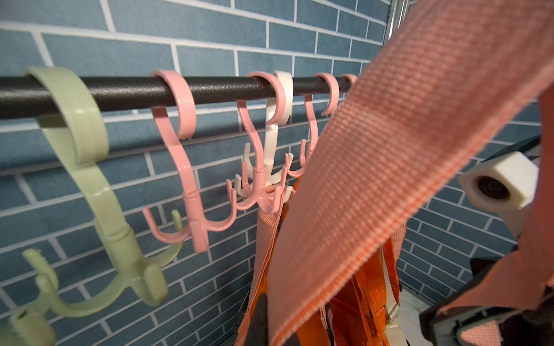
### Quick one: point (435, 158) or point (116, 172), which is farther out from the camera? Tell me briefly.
Farther: point (116, 172)

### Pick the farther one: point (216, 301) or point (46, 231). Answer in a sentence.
I'd go with point (216, 301).

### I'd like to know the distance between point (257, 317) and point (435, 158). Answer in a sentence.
It's about 0.071 m.

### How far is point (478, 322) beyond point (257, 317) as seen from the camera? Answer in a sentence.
It's 0.047 m farther away.

